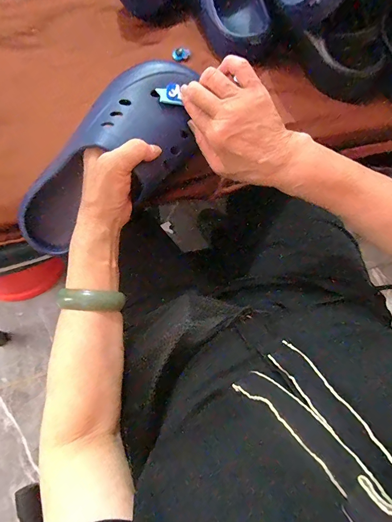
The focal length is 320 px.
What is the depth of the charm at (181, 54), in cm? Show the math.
Endpoints: (171, 54), (191, 54)
Physical size ≈ 2.8 cm
Size in pixels = 191 - 171 = 20 px
Distance from the camera = focal length × physical size / size in pixels = 320 × 2.8 / 20 = 44.8 cm
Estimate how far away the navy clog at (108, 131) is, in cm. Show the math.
Endpoints: (193, 70), (38, 252)
Physical size ≈ 25.6 cm
Size in pixels = √((193 - 38)² + (252 - 70)²) = 239 px
Distance from the camera = focal length × physical size / size in pixels = 320 × 25.6 / 239 = 34.3 cm
